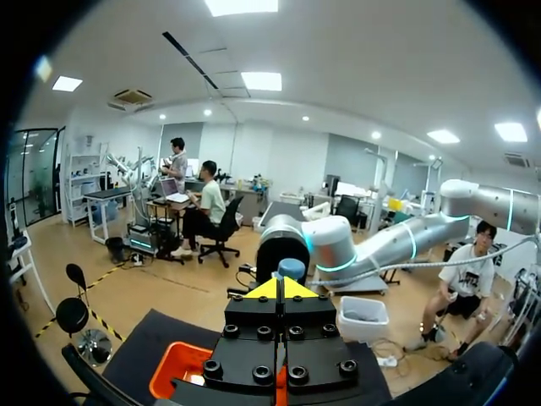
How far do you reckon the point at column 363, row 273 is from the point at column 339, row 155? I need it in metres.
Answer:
~5.069 m
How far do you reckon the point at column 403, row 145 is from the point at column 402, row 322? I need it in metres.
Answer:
~4.442 m
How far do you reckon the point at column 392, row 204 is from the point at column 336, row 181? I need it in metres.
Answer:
~1.618 m
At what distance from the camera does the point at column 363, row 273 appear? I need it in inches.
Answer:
~14.2 in
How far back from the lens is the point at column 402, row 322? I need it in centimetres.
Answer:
~124.5 cm
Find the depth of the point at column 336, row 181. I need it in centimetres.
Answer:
~461.2 cm
